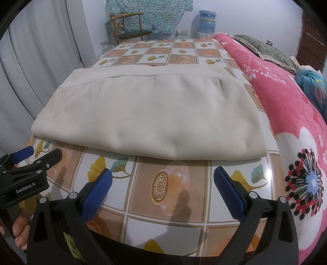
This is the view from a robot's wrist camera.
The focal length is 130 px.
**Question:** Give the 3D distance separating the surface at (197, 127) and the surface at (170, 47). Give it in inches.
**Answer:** 19.2

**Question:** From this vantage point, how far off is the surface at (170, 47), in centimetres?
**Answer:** 46.3

